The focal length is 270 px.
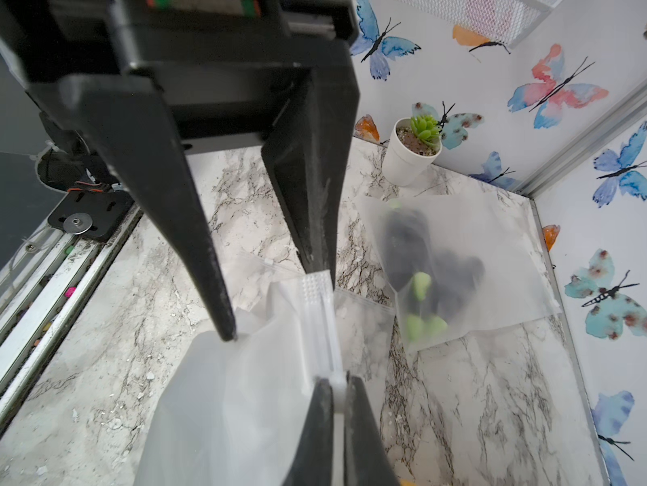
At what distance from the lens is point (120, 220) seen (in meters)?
0.376

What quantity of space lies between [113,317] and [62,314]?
0.162 ft

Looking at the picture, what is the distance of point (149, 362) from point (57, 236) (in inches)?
7.63

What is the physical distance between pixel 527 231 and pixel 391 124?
353 mm

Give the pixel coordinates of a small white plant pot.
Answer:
(412, 156)

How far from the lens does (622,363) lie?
0.399m

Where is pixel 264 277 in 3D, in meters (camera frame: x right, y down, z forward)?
(-0.082, 0.046, 0.388)

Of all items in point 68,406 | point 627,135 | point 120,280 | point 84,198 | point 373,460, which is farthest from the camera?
point 627,135

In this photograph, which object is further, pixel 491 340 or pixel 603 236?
pixel 603 236

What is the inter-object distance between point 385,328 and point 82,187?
0.457 meters

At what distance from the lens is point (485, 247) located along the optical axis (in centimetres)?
50.2

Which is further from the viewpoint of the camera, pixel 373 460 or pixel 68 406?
pixel 68 406

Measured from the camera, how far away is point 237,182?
451 millimetres

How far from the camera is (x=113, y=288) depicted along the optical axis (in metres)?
0.342

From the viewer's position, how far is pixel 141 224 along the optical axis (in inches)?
15.12

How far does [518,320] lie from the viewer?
44.2 cm

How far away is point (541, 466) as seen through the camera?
35.0cm

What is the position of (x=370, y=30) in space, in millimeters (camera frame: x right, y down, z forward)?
(83, -345, 468)
